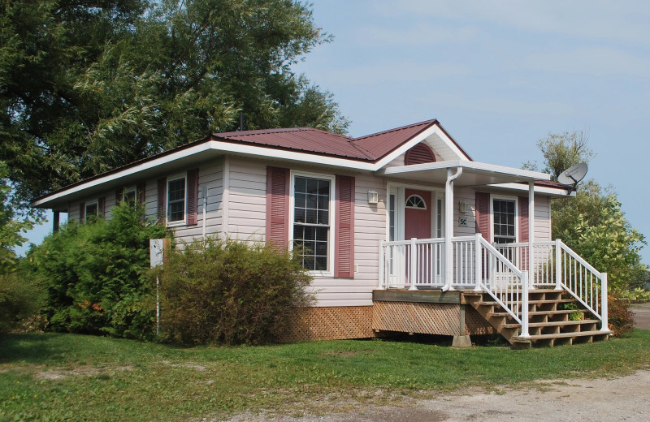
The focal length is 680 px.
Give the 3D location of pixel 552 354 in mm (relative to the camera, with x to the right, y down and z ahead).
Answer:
(3404, 2150, 10156)

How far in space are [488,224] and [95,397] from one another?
10.5m

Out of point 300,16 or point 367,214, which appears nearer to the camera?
point 367,214

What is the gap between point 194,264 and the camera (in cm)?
1070

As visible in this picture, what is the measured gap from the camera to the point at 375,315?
13.0m

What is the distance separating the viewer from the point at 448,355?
10.0m

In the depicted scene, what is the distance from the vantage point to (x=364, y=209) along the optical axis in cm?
1308

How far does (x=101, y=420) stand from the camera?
5.82m

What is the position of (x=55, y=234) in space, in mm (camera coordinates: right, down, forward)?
(-5811, 517, 14617)

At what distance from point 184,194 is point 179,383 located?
240 inches

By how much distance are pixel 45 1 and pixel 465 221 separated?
15.1 metres

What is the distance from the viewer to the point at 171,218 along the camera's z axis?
1346 cm

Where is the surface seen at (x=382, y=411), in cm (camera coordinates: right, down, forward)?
(53, 184, 623)

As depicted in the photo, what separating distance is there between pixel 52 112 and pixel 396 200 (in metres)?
14.3

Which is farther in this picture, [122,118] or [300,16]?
[300,16]

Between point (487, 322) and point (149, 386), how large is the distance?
265 inches

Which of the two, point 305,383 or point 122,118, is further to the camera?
point 122,118

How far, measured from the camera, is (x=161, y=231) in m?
12.9

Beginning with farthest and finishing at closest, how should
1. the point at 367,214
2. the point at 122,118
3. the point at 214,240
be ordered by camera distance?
the point at 122,118 → the point at 367,214 → the point at 214,240

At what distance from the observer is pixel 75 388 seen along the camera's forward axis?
7035mm

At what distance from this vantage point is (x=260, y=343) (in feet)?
36.3

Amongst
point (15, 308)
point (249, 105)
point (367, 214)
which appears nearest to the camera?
point (15, 308)

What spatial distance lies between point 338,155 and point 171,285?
3.79 metres
